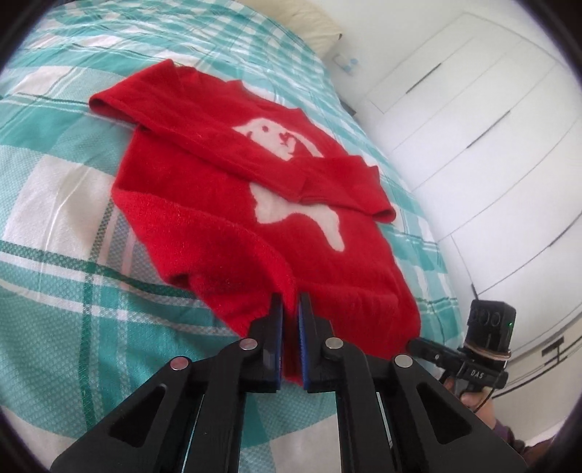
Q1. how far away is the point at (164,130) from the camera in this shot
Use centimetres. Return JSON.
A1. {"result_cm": 16.6}

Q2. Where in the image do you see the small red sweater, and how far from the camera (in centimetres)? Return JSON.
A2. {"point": [232, 203], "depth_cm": 18.1}

